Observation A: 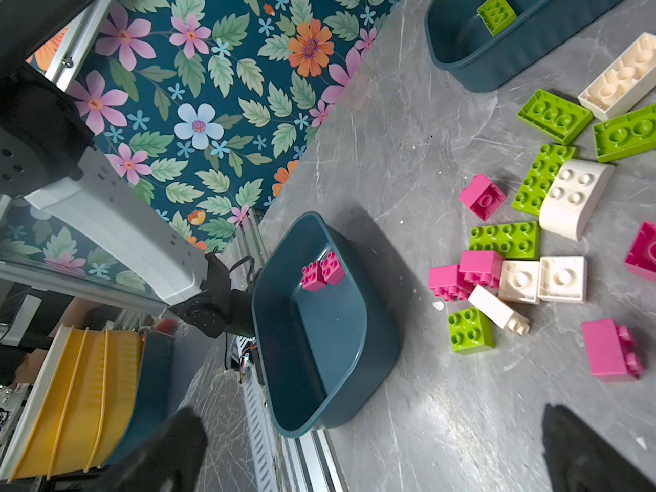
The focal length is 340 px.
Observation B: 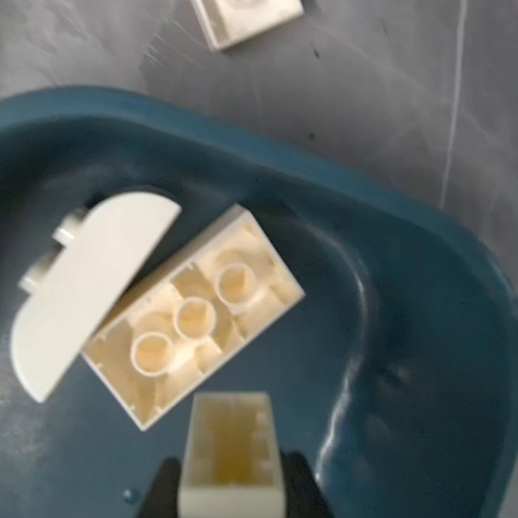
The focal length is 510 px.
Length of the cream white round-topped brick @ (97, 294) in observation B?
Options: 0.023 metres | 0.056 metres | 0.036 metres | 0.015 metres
0.056 metres
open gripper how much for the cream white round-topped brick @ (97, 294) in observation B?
0.023 metres.
